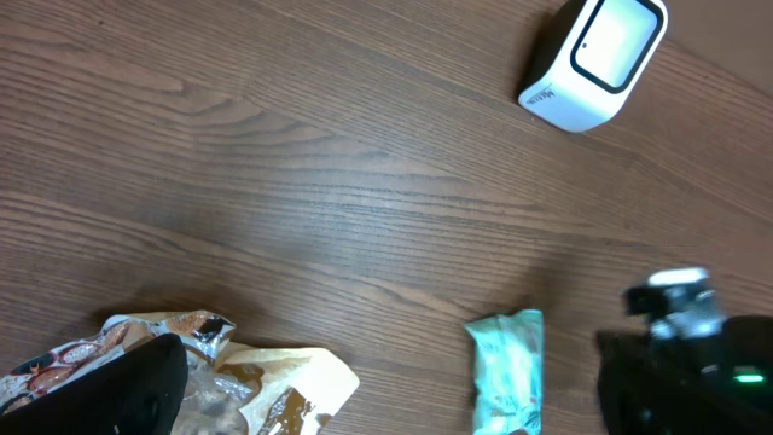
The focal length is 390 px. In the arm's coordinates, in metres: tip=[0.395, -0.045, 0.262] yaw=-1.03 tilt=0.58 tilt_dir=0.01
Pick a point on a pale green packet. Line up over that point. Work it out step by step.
Pale green packet: pixel (509, 336)
Spot straight below the gripper: (294, 265)
Offset right in the image ≈ 0.215 m
Offset up in the image ≈ -0.075 m
Image right, in the arm's axes = (cos(yaw), sin(yaw)) = (cos(-1.03), sin(-1.03)) = (0.515, -0.857)
Image up, in the arm's axes = (-sin(yaw), cos(yaw)) = (0.857, 0.515)
Move = offset right · image right + offset up · image up = 0.215 · (0.515, -0.857) + (-0.075) · (0.857, 0.515) = (0.046, -0.223) m
Target = tip + move = (0.395, -0.045) + (0.046, -0.223) = (0.441, -0.268) m
Length of the move = √(0.046² + (-0.223)²) = 0.228 m
Lined up to begin with (within 0.02 m)? 0.228 ≥ 0.02, so no
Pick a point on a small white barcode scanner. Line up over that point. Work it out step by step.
Small white barcode scanner: pixel (602, 35)
Spot straight below the gripper: (294, 265)
Offset right in the image ≈ 0.269 m
Offset up in the image ≈ 0.215 m
Image right, in the arm's axes = (cos(yaw), sin(yaw)) = (cos(-1.03), sin(-1.03)) = (0.515, -0.857)
Image up, in the arm's axes = (-sin(yaw), cos(yaw)) = (0.857, 0.515)
Move = offset right · image right + offset up · image up = 0.269 · (0.515, -0.857) + 0.215 · (0.857, 0.515) = (0.323, -0.120) m
Target = tip + move = (0.395, -0.045) + (0.323, -0.120) = (0.718, -0.165) m
Length of the move = √(0.323² + (-0.120)²) = 0.345 m
Lined up to begin with (within 0.02 m)? 0.345 ≥ 0.02, so no
